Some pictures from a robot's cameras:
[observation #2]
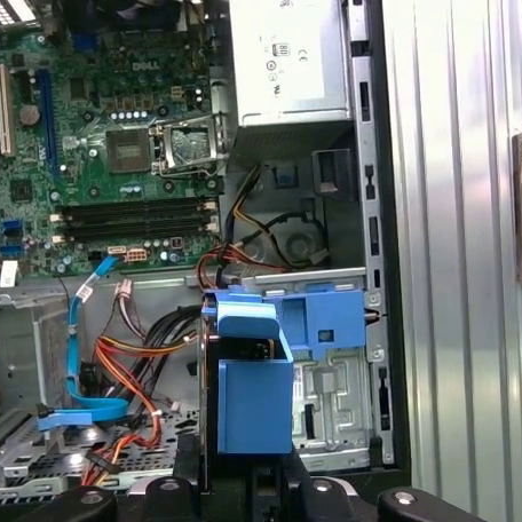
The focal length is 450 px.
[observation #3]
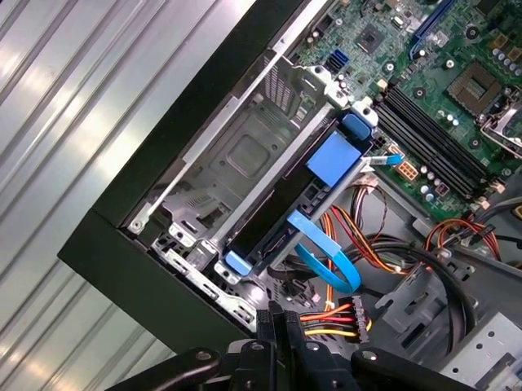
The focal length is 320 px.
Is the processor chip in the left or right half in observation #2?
Left
